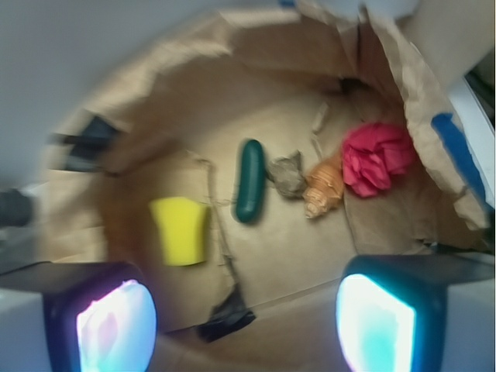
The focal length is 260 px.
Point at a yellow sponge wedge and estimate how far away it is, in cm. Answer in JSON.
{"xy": [180, 229], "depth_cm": 20.1}
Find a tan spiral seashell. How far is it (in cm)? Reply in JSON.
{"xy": [324, 187], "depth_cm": 19.8}
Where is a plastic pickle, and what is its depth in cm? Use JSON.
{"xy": [249, 180], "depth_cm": 21.1}
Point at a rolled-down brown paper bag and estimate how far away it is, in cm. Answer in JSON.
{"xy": [194, 62], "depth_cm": 18.3}
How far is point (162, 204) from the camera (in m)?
0.21
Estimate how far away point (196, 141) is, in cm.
24.6
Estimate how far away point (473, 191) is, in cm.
10.5
